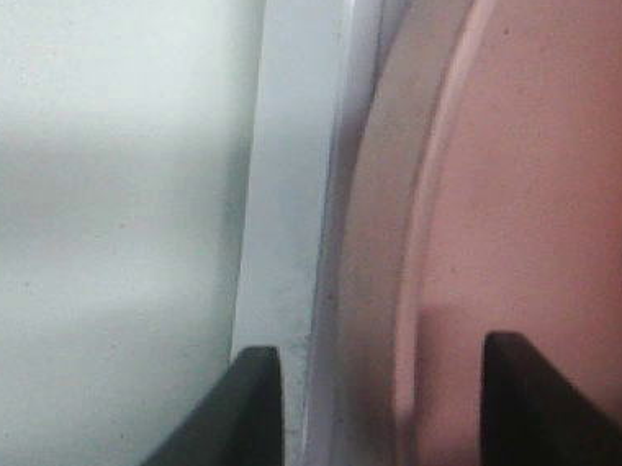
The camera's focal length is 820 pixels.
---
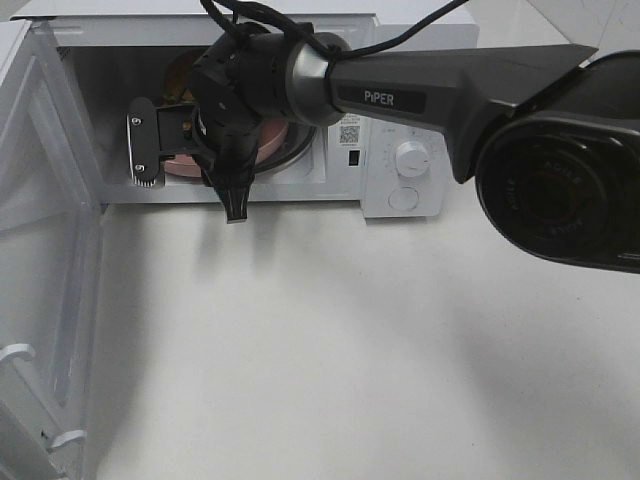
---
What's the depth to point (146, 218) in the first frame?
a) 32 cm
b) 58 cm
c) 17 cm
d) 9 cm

c

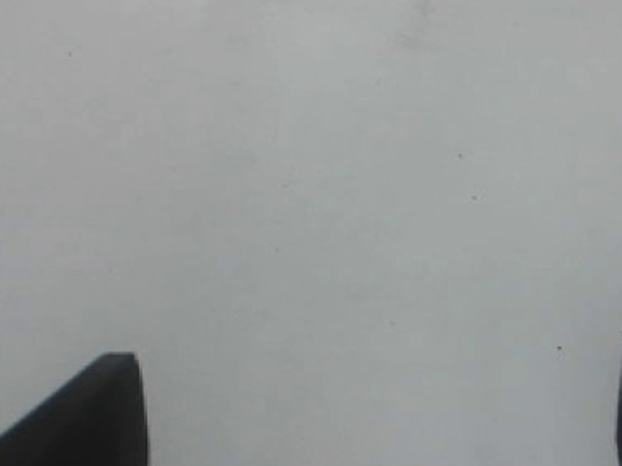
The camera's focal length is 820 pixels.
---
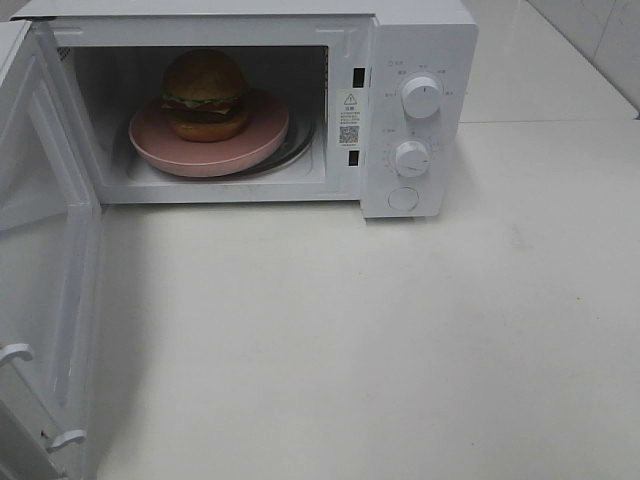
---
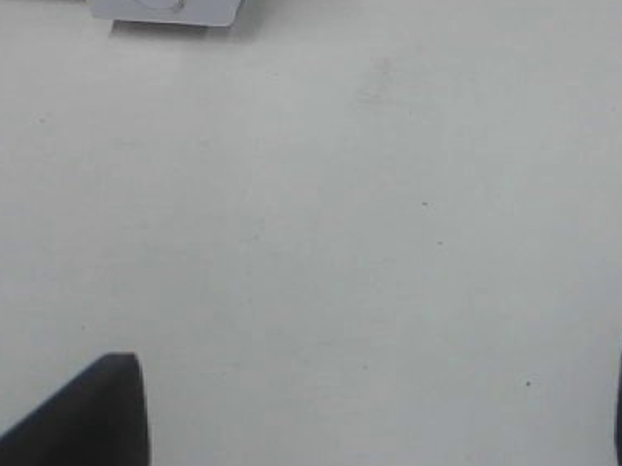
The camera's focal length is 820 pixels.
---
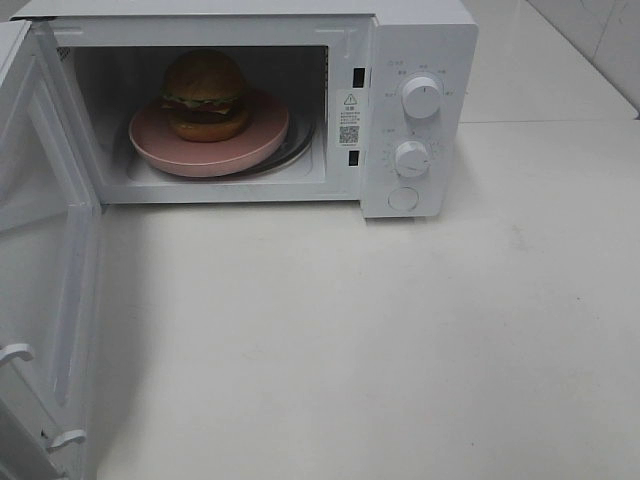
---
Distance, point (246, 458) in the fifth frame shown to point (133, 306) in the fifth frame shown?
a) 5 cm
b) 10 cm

b

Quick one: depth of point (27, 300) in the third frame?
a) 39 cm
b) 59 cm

a

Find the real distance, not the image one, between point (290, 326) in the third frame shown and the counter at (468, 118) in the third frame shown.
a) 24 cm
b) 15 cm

b

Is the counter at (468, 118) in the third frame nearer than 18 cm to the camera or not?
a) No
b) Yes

a

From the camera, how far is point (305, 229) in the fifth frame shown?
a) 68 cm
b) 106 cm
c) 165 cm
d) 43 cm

d

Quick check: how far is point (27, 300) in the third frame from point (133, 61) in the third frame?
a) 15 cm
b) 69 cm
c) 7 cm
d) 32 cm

a

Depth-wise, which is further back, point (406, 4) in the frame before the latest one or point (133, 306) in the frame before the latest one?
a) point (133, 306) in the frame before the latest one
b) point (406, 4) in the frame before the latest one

b

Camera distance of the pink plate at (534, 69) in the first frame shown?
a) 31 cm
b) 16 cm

b

